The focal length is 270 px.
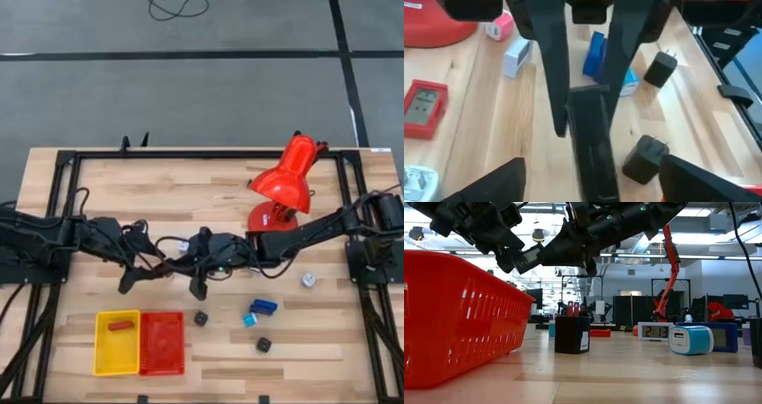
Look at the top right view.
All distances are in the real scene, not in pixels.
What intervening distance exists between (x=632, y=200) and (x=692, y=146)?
12.6 cm

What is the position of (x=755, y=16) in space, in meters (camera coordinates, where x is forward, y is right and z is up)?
(0.718, 0.438, 0.215)

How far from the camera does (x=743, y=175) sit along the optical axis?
33.7 centimetres

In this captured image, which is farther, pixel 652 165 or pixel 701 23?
pixel 652 165

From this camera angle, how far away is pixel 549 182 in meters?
0.26

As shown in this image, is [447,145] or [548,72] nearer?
[548,72]

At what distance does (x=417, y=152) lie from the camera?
0.782ft

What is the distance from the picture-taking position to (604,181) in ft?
0.31

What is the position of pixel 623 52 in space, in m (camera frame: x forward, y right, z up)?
(0.127, 0.019, 0.022)

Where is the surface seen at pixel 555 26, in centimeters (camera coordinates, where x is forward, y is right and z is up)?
(12.7, -1.3, 3.4)

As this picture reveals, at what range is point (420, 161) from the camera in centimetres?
23.3

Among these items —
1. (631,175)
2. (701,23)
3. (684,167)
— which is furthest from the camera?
(631,175)

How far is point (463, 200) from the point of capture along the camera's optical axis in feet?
0.21

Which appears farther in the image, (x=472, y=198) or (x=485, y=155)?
(x=485, y=155)

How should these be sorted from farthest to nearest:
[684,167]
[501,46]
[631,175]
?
[501,46] → [631,175] → [684,167]

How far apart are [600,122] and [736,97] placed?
0.43 meters

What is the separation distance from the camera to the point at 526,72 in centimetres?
35.4

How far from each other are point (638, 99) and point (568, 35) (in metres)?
0.16

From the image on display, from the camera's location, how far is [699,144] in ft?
1.17

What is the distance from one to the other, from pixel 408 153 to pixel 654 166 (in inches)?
9.12

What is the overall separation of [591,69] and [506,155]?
174 mm

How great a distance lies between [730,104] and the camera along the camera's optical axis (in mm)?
440

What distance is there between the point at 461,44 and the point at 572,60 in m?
0.15
